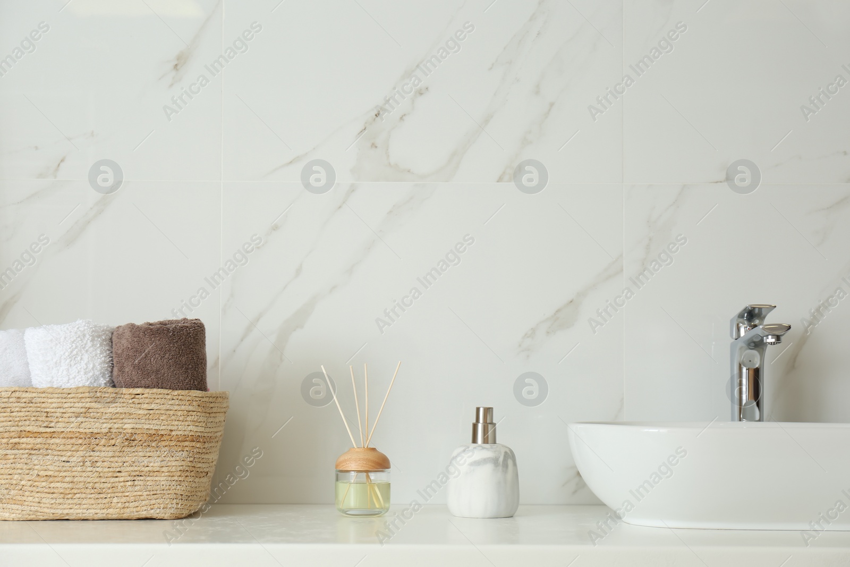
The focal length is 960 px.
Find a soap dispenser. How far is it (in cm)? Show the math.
Location: (483, 474)
Edge pixels: (482, 517), (484, 407)
Apparent size = sqrt((484 - 482)^2 + (517 - 407)^2) = 110 px
True size ≈ 14.2 cm
Distance = focal length * true size / apparent size = 960 * 14.2 / 110 = 123.9 cm
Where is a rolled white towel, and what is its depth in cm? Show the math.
Location: (70, 354)
Edge pixels: (26, 354), (111, 354)
Apparent size = 111 - 26 = 85 px
True size ≈ 10.5 cm
Distance = focal length * true size / apparent size = 960 * 10.5 / 85 = 118.6 cm
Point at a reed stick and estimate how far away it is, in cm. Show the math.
Location: (383, 404)
Edge pixels: (366, 446), (400, 361)
Apparent size = sqrt((400 - 366)^2 + (446 - 361)^2) = 92 px
True size ≈ 12.3 cm
Distance = focal length * true size / apparent size = 960 * 12.3 / 92 = 128.3 cm
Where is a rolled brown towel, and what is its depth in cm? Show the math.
Location: (161, 355)
Edge pixels: (112, 355), (206, 354)
Apparent size = sqrt((206 - 112)^2 + (355 - 354)^2) = 94 px
True size ≈ 11.6 cm
Distance = focal length * true size / apparent size = 960 * 11.6 / 94 = 118.5 cm
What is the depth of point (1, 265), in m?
1.402
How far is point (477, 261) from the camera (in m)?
1.409
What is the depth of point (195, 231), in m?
1.409
